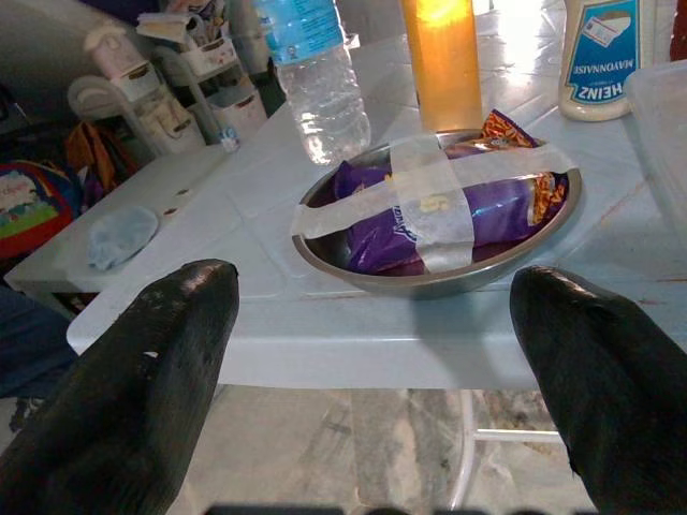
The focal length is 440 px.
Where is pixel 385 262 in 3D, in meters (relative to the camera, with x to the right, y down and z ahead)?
(0.021, 0.004, 0.231)

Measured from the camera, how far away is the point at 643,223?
22.3 cm

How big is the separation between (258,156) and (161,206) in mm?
690

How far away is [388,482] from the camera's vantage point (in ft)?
2.775

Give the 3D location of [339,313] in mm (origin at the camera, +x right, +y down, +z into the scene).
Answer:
(-3, 31, 233)

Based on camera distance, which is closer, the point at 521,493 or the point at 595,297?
the point at 595,297

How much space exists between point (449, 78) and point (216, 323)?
1.011 ft

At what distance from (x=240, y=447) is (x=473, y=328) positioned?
0.954 meters

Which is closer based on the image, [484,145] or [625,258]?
[625,258]

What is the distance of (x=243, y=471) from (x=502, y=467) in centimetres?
54.8

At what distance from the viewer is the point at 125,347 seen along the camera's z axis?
0.062 metres

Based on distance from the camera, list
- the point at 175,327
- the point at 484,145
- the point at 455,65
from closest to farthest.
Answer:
the point at 175,327 → the point at 484,145 → the point at 455,65

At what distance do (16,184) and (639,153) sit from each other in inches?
56.31

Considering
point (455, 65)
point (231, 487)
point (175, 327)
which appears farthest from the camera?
point (231, 487)

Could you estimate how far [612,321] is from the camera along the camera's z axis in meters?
0.068

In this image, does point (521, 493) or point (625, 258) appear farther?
point (521, 493)

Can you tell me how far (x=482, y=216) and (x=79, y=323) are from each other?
285mm

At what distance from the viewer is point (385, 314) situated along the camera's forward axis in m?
0.222

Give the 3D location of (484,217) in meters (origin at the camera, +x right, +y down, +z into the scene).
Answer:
(0.071, -0.019, 0.221)

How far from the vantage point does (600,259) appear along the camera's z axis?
0.213m

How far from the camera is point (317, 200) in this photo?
0.290 m

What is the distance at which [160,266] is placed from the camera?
344mm

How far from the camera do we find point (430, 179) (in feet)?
0.805
